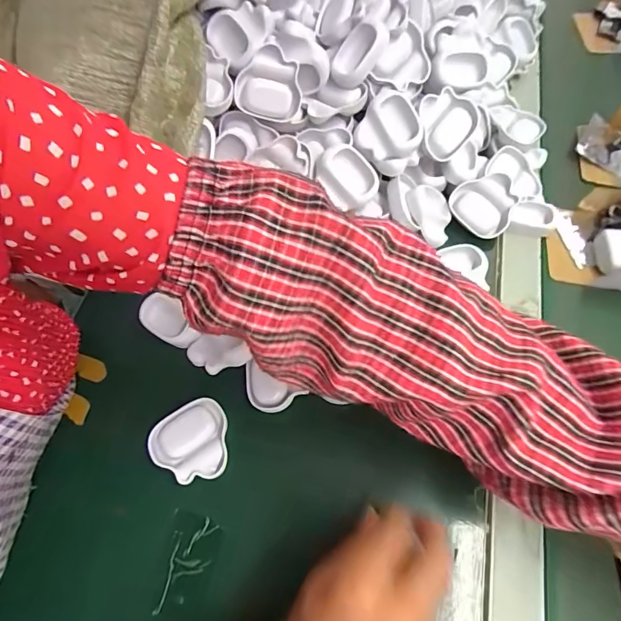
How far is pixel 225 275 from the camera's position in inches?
6.89

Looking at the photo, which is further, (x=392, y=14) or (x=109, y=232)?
(x=392, y=14)

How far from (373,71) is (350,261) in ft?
0.98

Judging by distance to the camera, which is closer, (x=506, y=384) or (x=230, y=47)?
(x=506, y=384)

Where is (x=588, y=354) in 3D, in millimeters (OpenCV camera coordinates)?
(165, 26, 244)

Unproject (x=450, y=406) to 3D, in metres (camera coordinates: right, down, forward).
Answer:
(0.074, 0.051, 0.217)

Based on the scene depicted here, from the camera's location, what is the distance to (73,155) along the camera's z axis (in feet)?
0.52

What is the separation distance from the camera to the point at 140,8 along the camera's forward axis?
0.34 meters

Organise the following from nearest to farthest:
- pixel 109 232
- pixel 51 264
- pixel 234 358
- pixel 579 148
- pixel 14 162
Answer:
pixel 14 162 → pixel 109 232 → pixel 51 264 → pixel 234 358 → pixel 579 148

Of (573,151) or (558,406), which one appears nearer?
(558,406)

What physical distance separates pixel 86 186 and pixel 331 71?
0.33 meters

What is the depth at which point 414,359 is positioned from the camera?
0.708 ft

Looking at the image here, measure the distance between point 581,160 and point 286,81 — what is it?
0.35 metres

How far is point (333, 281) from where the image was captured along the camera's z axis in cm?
19.9

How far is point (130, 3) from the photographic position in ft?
1.12

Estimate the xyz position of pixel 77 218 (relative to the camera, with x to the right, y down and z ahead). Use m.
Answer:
(-0.092, -0.037, 0.163)

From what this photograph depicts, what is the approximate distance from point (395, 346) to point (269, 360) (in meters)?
0.07

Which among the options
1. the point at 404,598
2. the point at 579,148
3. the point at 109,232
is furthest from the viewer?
the point at 579,148

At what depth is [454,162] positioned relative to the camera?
0.42 meters

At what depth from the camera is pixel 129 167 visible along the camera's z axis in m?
0.17

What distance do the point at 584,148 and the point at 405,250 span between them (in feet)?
1.29

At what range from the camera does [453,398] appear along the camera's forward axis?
0.21 metres

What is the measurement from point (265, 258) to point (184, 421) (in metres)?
0.23
